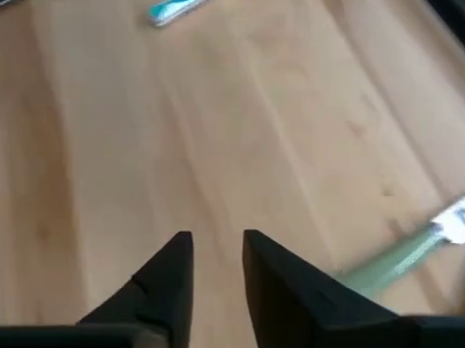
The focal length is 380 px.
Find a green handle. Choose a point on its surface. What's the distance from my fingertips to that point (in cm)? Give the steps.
Where the fingertips would meet: at (219, 246), depth ≈ 10.9 cm
Green handle: at (369, 278), depth ≈ 19.9 cm
Forward = object depth - fingertip depth = 19.9 - 10.9 = 9.0 cm
Right of the fingertips ≈ 8.9 cm
Down from the fingertips ≈ 3.3 cm
Straight-line distance = √(forward² + right² + down²) = √(9.0² + 8.9² + 3.3²) = 13.1 cm
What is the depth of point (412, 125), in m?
0.263
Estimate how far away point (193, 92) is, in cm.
26.1
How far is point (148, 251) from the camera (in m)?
0.206
